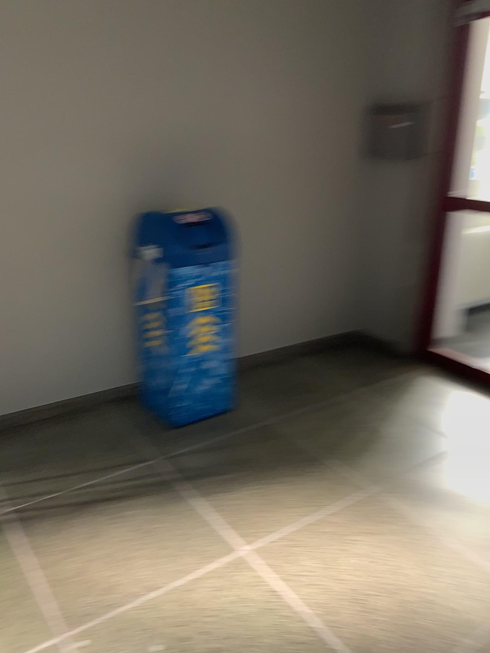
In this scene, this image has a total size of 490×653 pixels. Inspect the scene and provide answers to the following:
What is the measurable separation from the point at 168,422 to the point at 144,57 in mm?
1817

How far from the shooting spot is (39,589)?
6.27 ft

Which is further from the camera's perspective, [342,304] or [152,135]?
[342,304]

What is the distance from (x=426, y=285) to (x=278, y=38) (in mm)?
1749

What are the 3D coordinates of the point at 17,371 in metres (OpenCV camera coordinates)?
(-1.15, 0.23, 2.90)

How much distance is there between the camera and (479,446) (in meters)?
2.77

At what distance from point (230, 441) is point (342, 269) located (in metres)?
1.68

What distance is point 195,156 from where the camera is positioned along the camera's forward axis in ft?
10.2

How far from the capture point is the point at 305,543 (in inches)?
83.7

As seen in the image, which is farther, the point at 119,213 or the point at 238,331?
the point at 238,331

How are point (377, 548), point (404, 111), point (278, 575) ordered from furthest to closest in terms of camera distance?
point (404, 111) → point (377, 548) → point (278, 575)

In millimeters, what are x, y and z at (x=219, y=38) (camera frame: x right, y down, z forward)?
(-134, -1504, 2999)

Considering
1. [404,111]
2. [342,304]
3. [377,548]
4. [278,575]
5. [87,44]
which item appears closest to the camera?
[278,575]

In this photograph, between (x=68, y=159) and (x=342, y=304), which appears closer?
(x=68, y=159)

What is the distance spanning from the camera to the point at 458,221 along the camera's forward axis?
12.7 feet

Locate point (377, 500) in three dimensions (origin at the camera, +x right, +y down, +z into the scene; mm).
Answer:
(554, 727, 2383)

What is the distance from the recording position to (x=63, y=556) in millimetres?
2053

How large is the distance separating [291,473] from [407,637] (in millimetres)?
918

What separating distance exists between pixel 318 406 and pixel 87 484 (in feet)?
4.34

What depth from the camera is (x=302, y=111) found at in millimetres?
3416

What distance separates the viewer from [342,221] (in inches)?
151

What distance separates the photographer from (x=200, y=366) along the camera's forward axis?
114 inches

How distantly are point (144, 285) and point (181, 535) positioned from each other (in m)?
1.28
